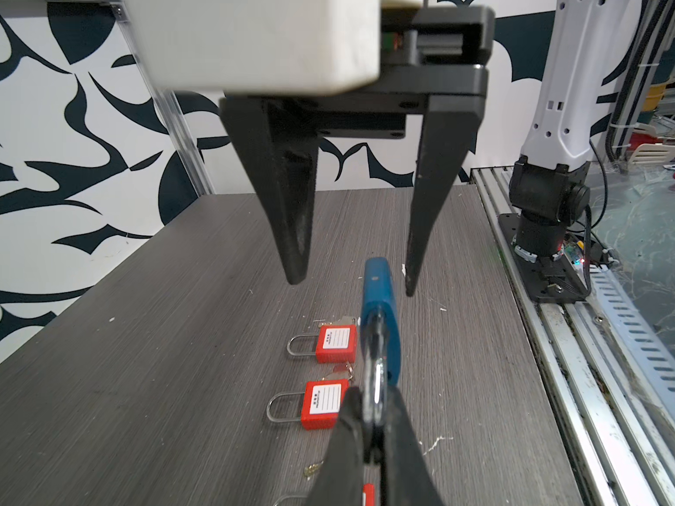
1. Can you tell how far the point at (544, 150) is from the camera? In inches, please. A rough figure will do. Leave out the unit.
13
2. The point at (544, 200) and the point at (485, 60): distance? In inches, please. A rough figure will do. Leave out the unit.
13
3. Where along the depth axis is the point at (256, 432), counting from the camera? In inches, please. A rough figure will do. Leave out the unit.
13
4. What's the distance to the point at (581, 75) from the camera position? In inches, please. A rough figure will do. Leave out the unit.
11
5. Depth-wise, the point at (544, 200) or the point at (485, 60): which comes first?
point at (485, 60)
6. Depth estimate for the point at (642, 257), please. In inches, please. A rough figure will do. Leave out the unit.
15
